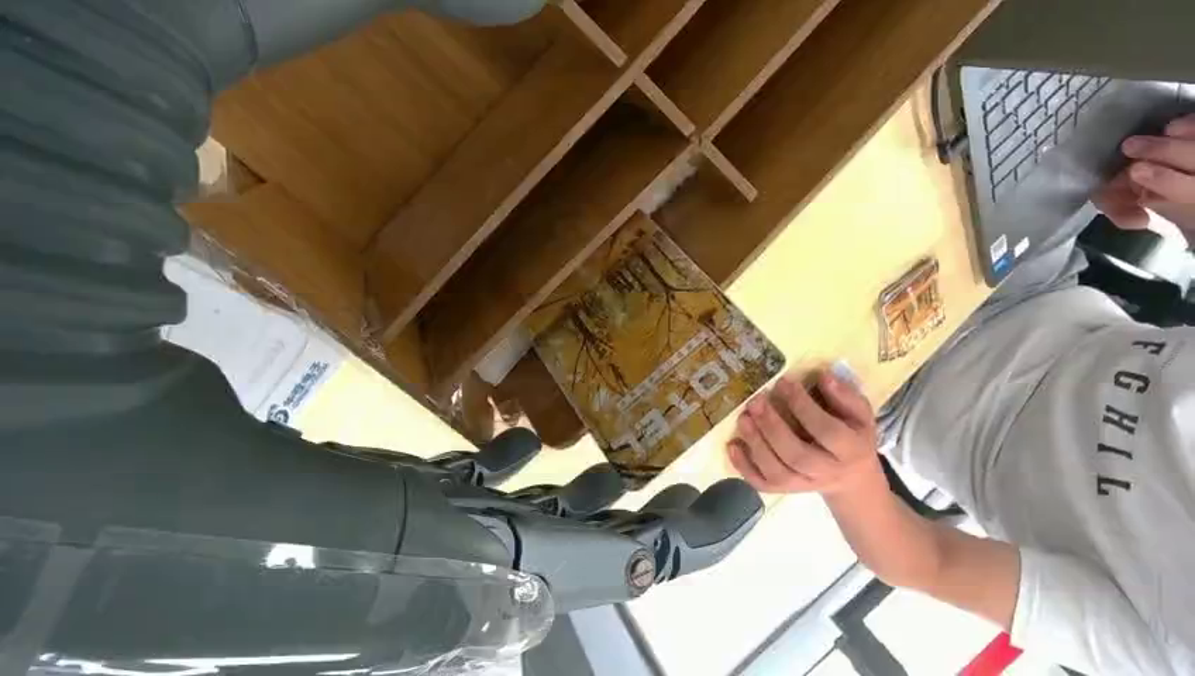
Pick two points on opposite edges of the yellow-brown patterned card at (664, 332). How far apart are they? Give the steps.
True size: about 5.8 cm
Edge pixels: (579, 413), (715, 286)
Apparent size = sqrt((715 - 579)^2 + (413 - 286)^2) = 186 px
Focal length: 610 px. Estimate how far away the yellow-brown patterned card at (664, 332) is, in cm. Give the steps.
Distance = focal length * true size / apparent size = 610 * 5.8 / 186 = 19.0 cm
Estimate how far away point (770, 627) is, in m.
2.999
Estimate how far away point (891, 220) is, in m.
0.429
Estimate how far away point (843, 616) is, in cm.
322.5
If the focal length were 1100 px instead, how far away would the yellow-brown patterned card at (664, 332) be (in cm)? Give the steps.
Distance = focal length * true size / apparent size = 1100 * 5.8 / 186 = 34.3 cm
